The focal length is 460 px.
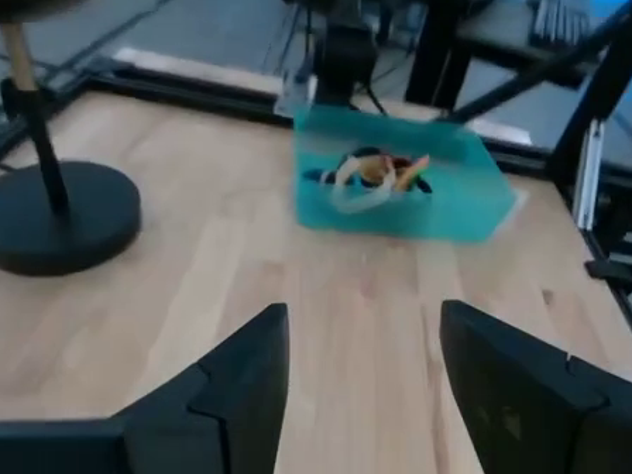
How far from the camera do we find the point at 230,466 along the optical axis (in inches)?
2.41

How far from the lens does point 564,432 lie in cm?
6.1

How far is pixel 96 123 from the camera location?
614 mm

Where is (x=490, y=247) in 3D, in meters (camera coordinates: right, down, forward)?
(0.210, 0.013, 0.548)

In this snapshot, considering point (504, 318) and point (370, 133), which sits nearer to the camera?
point (504, 318)

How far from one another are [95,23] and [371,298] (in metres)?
3.38

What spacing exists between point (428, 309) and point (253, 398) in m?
0.41

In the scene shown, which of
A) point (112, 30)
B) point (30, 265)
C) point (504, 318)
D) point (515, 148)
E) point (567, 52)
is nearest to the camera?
point (30, 265)

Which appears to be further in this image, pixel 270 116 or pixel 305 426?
pixel 270 116

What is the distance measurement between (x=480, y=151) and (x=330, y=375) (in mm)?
382

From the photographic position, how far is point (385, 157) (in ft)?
1.92

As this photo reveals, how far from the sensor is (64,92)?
0.62m

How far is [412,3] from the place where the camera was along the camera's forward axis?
0.42m

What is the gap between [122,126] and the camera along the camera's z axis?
619 millimetres

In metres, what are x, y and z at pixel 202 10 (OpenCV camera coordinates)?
(-0.861, -1.721, 3.459)

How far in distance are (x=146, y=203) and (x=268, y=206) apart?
0.449ft

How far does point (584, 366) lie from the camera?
0.228ft

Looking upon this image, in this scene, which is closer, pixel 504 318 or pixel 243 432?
pixel 243 432

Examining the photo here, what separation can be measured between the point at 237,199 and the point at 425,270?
23.0 centimetres

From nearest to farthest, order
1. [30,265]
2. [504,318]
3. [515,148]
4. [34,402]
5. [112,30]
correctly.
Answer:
[34,402]
[30,265]
[504,318]
[515,148]
[112,30]

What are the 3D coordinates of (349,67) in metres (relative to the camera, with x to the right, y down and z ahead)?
(0.046, -0.234, 0.629)

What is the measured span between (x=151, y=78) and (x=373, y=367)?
1.854 ft

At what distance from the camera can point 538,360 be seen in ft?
0.24
